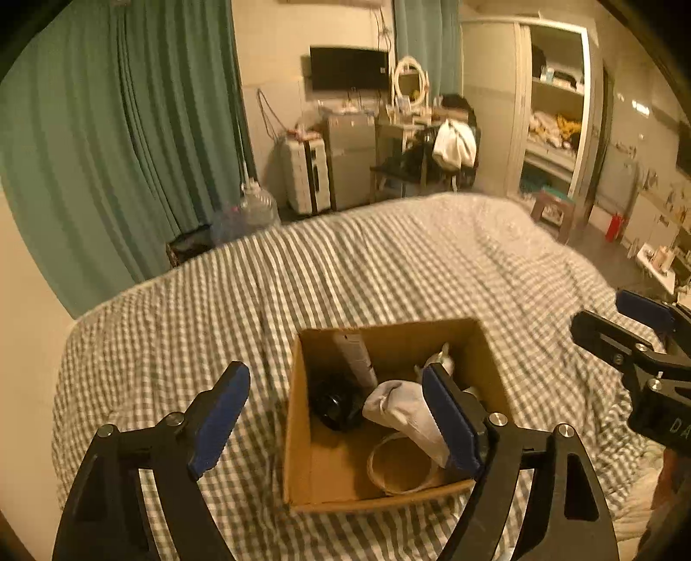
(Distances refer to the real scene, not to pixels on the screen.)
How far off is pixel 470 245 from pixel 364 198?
1777mm

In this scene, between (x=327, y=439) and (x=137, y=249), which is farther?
(x=137, y=249)

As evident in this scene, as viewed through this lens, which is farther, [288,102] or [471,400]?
[288,102]

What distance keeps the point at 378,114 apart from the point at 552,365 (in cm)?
242.3

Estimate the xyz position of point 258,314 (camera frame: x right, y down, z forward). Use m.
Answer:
(-0.136, 0.033, 0.455)

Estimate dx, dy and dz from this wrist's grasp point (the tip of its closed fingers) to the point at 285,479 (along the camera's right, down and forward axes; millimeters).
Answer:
(-39, 112, 42)

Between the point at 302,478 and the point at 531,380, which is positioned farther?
the point at 531,380

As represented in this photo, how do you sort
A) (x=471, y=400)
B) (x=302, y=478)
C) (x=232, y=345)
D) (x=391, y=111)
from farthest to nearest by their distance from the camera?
(x=391, y=111) > (x=232, y=345) > (x=302, y=478) > (x=471, y=400)

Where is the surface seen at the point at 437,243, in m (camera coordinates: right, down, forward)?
(0.225, -0.115, 0.550)

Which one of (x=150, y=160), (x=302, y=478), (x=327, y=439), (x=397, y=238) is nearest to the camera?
(x=302, y=478)

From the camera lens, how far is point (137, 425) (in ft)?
0.931

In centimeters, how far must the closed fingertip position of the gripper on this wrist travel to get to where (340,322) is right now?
30.8

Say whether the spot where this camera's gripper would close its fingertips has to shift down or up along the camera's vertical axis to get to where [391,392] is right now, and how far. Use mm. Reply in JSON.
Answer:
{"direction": "down", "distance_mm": 66}

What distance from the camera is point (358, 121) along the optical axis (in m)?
1.752

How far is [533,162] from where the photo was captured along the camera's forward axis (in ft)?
5.975

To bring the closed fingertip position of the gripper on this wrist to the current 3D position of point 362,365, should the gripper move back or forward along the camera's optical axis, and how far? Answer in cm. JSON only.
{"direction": "forward", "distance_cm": 16.7}

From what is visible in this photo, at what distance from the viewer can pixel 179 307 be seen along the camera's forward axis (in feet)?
1.516

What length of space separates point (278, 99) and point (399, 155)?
110.8 cm

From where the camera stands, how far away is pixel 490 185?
93.05 inches

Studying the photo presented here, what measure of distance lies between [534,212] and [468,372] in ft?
6.777

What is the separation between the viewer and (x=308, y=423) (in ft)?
0.950

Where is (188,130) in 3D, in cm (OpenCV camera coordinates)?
(-118.1, -133.1, 158.9)

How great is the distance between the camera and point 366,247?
1.773 ft

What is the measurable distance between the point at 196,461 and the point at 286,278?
1.491 ft

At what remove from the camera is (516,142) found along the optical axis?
5.984ft

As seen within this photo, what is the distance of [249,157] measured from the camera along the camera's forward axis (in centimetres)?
197.1

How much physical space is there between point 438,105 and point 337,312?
2.795 meters
